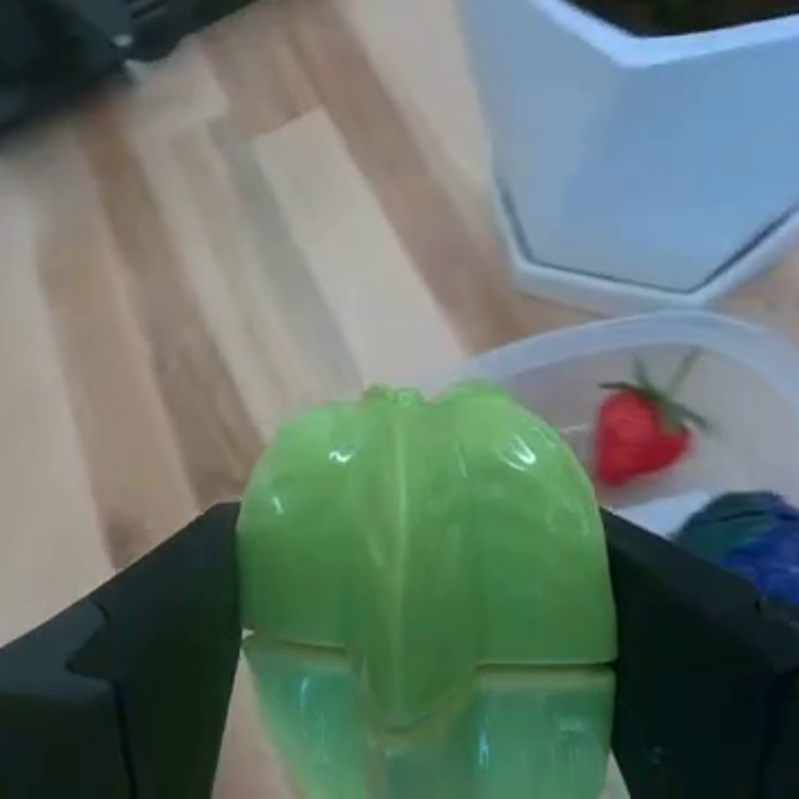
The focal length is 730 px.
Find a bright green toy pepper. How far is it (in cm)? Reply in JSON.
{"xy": [429, 600], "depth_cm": 7.9}
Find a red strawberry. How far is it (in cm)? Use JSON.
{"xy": [642, 420], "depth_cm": 24.5}
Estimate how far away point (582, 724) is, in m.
0.082
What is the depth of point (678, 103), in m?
0.186
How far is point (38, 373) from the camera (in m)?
0.359
